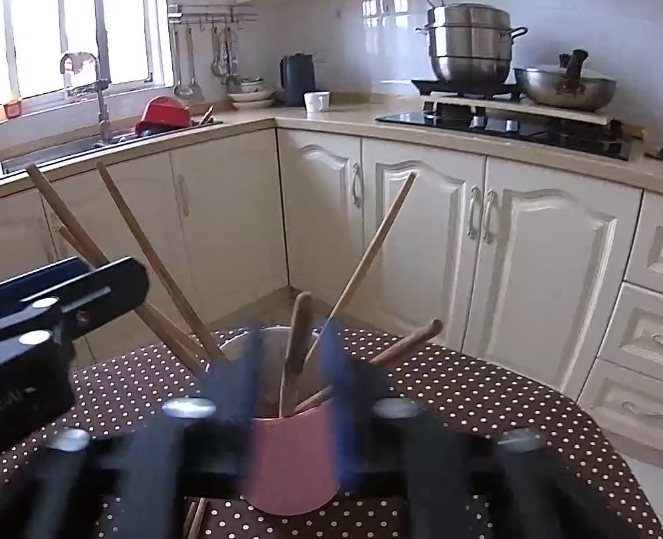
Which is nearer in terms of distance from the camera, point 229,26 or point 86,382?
point 86,382

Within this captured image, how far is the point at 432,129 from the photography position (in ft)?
3.42

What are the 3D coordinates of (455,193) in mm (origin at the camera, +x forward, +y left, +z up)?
(1035, -331, 195)

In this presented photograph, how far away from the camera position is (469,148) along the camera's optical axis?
953 millimetres

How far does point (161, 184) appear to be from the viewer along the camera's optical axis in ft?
3.81

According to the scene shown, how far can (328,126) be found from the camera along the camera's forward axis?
4.105 ft

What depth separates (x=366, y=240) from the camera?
4.380ft

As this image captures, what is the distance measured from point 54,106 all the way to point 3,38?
393mm

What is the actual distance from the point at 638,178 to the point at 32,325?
0.97m

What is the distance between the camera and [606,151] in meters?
0.82

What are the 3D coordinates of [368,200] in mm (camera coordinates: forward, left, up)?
(1260, -117, 213)

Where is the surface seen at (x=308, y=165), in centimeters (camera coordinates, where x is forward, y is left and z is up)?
(138.5, 7.8, 36.0)

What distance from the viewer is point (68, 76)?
113.4 centimetres

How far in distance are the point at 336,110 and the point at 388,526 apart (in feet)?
4.74

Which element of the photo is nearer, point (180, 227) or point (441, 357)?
point (441, 357)

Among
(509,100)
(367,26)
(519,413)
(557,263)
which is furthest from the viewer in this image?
(367,26)

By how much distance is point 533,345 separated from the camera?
40.35 inches

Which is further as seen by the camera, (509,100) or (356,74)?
(356,74)

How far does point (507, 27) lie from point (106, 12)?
63.87 inches

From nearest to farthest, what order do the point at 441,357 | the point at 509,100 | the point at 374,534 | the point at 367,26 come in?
1. the point at 374,534
2. the point at 441,357
3. the point at 509,100
4. the point at 367,26

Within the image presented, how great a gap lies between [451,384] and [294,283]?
1379 mm

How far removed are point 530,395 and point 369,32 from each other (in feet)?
5.80

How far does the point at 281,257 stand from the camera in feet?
5.42
